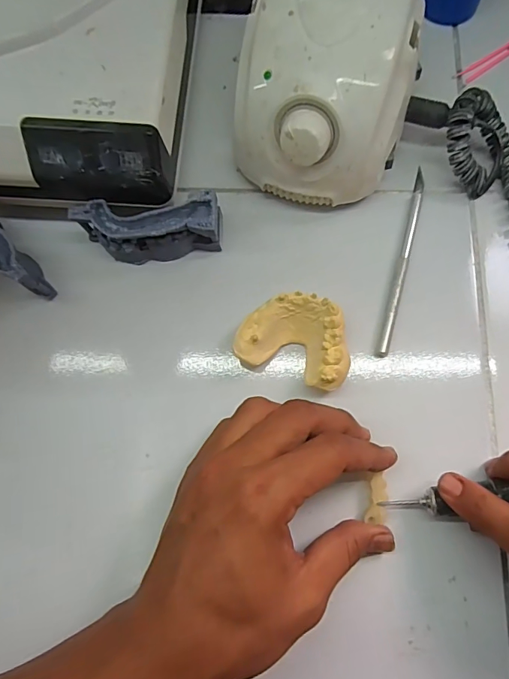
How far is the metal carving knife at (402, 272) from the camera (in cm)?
29.5
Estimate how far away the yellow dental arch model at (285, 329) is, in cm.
27.0
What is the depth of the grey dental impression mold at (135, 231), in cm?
28.2
